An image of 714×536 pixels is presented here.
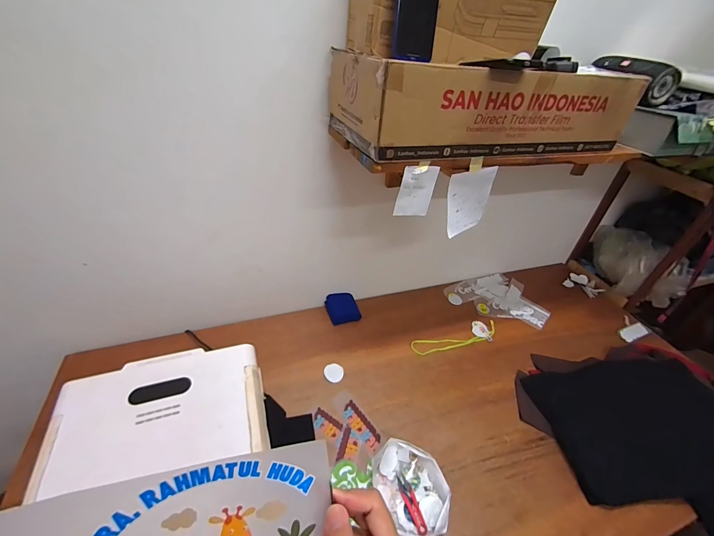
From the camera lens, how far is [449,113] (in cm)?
56.7

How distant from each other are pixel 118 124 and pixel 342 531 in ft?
3.025

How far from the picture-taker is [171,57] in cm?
74.9

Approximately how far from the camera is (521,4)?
23.55 inches

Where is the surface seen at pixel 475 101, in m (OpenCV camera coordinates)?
(0.213, -0.298, 0.573)

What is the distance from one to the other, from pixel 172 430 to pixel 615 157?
46.22 inches

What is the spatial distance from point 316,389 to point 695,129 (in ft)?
3.802

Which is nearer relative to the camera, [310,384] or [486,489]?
[486,489]

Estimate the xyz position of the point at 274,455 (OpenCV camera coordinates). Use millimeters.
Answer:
(-61, 138, 236)

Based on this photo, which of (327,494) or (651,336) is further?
(651,336)

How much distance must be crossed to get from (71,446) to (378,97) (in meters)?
0.857

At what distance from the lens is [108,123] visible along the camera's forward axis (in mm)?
732

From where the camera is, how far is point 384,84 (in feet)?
1.663

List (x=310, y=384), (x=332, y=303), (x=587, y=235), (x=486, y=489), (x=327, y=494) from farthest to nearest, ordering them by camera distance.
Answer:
(x=587, y=235)
(x=332, y=303)
(x=310, y=384)
(x=486, y=489)
(x=327, y=494)

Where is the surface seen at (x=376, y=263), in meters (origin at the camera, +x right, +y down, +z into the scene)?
(0.072, -0.016, 1.181)

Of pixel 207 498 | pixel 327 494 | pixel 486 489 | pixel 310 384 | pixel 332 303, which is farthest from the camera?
pixel 332 303

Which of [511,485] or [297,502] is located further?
[511,485]

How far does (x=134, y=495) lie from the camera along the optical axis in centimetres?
20.8

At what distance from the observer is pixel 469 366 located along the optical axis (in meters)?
1.045

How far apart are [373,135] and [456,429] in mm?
784

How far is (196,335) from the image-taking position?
1058 mm

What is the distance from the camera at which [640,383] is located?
959 millimetres

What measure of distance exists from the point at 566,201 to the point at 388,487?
1.271m
